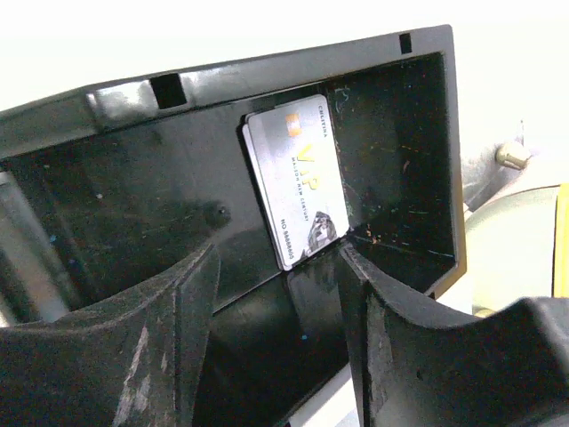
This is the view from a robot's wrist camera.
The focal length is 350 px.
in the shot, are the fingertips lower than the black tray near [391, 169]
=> yes
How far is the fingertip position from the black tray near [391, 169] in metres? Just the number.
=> 0.073
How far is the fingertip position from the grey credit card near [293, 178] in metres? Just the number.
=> 0.057
